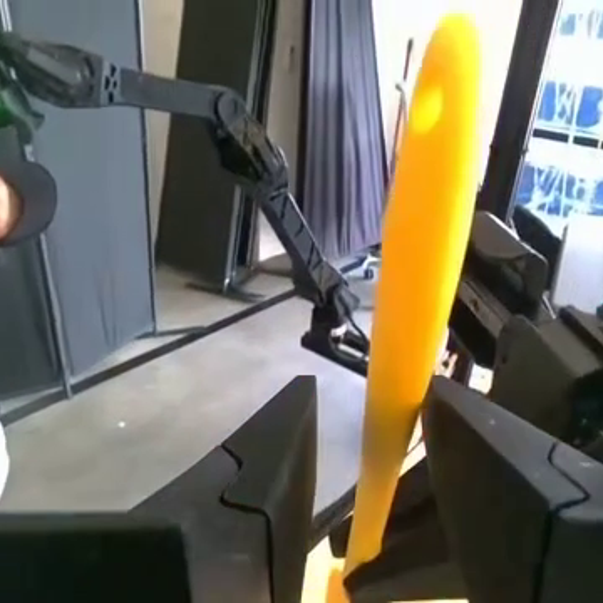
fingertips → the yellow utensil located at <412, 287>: 30 millimeters
